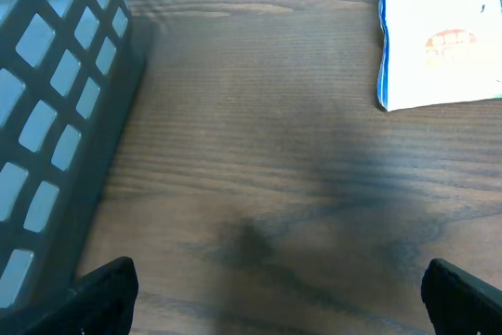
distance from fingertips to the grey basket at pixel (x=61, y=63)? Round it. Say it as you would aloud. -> sixteen centimetres
